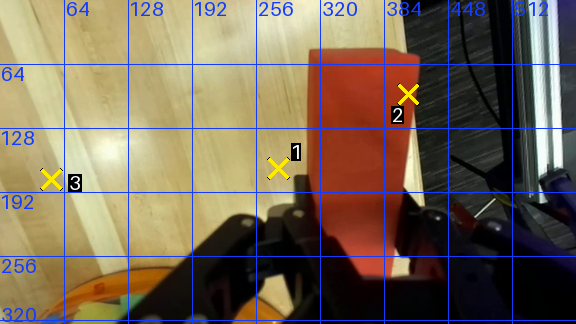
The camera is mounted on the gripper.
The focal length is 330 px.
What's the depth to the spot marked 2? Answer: 4.8 inches
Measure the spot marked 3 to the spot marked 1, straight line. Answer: 7.3 inches
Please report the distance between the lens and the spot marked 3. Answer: 10.8 inches
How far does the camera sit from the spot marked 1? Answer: 10.7 inches
